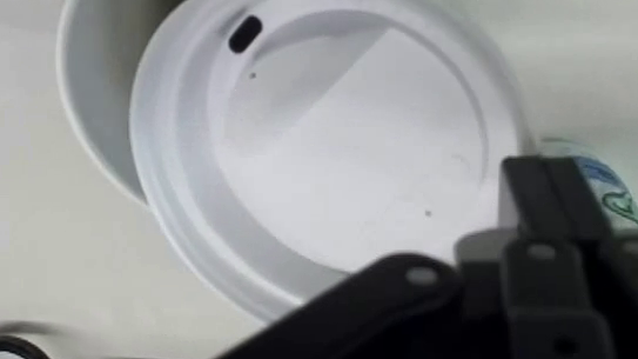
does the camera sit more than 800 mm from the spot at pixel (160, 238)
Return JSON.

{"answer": false}

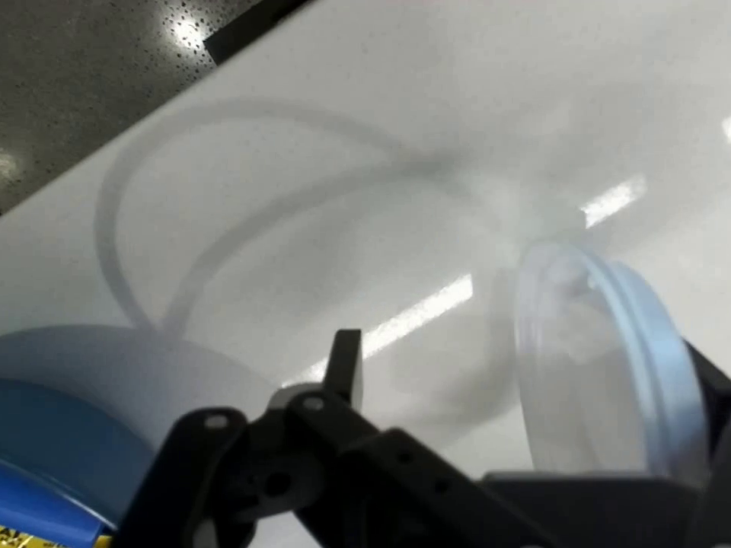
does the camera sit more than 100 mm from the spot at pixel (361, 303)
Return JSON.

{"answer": true}

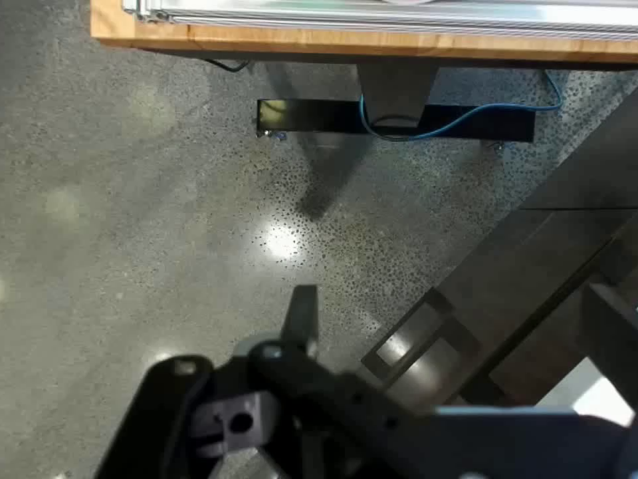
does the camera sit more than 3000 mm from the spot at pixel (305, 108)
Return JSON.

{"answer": false}

